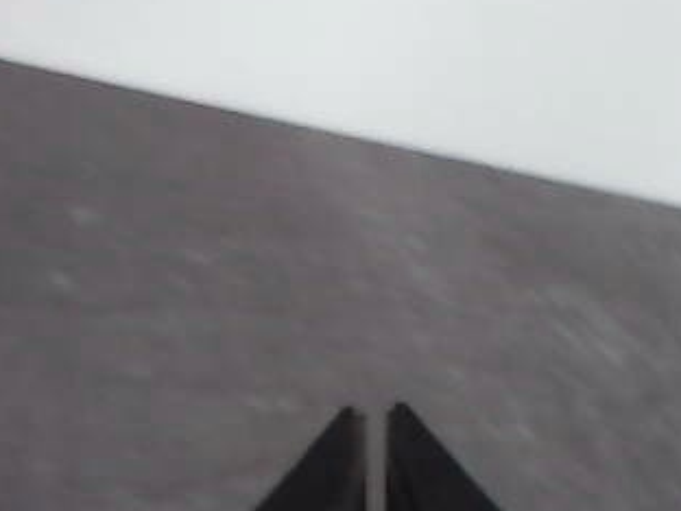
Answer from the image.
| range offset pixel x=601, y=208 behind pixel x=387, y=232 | 20.6 centimeters |
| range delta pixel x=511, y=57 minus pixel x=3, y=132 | 20.7 centimeters |
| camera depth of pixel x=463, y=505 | 9.6 centimeters |
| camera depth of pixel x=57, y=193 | 66.2 centimeters |
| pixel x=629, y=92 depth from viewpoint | 96.6 centimeters |
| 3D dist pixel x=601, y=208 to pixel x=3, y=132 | 58.5 centimeters |
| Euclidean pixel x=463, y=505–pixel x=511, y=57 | 84.5 centimeters |
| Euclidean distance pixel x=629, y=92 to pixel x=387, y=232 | 33.6 centimeters |
